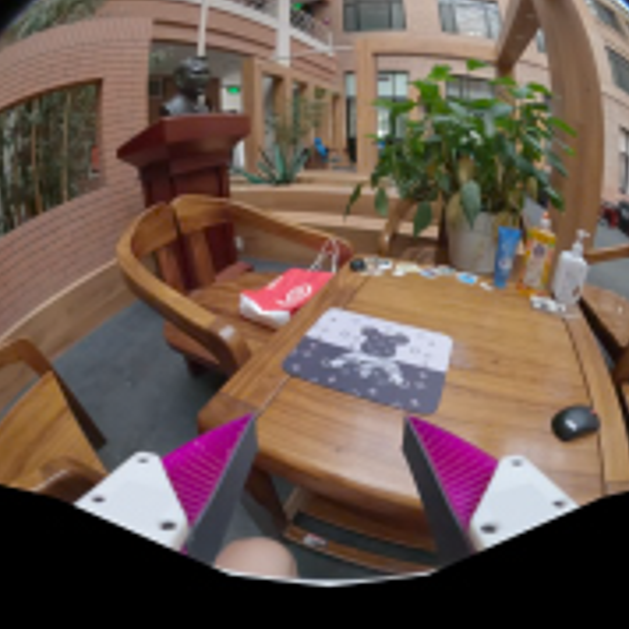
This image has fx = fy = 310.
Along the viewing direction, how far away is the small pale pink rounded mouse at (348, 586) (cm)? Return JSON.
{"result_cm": null}

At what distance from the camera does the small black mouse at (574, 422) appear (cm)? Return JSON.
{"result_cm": 30.2}

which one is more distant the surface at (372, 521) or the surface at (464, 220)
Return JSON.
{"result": "surface at (464, 220)"}

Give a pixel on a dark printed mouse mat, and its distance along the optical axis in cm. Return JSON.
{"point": [372, 358], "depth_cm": 50.2}

